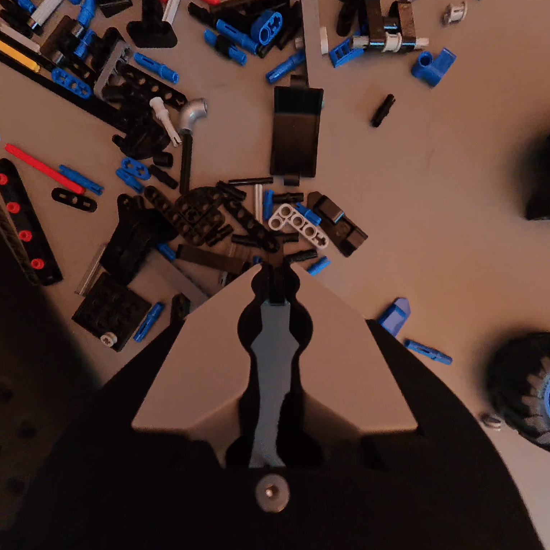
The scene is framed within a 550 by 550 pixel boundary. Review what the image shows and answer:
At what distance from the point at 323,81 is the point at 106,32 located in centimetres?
11.3

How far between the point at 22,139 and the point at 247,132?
0.123 m

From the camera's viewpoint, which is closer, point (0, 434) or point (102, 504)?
point (102, 504)

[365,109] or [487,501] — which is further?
[365,109]

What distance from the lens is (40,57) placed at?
0.161 meters

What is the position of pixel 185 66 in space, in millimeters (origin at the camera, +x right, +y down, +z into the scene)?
(-47, -109, 161)

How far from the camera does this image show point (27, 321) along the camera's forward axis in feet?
0.488

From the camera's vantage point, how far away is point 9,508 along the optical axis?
14.0cm

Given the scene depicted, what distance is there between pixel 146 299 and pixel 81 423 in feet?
0.341

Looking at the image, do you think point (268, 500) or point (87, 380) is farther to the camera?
point (87, 380)

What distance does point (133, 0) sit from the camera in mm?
163

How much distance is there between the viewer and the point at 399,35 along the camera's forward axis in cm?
14.7

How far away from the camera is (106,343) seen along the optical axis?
15.5cm

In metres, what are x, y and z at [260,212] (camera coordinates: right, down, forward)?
(-0.008, -0.032, 0.156)

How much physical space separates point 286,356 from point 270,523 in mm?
113

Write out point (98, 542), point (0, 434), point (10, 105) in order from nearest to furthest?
point (98, 542)
point (0, 434)
point (10, 105)

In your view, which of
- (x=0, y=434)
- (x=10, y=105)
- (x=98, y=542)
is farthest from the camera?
(x=10, y=105)

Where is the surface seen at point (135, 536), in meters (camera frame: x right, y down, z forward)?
(-0.021, 0.040, 0.042)

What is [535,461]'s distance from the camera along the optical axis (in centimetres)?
14.8

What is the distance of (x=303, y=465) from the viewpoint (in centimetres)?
15.3

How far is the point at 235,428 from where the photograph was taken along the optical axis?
0.069 meters

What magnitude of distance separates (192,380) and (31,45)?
0.660 feet

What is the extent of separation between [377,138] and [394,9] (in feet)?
0.195
